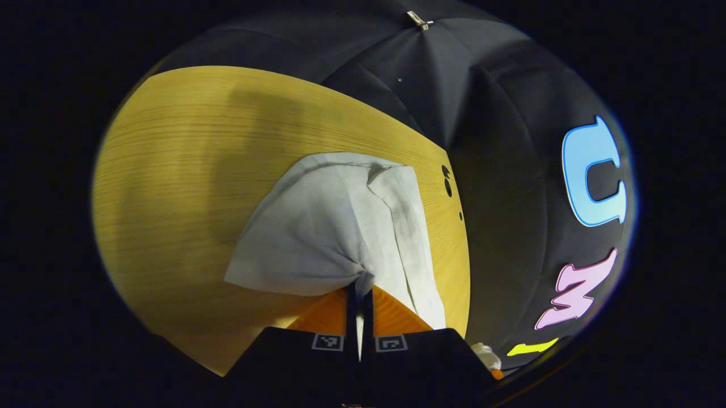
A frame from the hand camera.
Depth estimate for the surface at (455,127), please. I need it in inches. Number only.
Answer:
15.6
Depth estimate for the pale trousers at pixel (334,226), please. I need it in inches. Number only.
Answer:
5.1
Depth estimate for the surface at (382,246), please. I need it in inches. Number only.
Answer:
6.3
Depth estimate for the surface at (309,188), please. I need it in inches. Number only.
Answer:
4.9
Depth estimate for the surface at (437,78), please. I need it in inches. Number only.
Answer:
12.4
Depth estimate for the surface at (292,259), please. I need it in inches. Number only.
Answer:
4.3
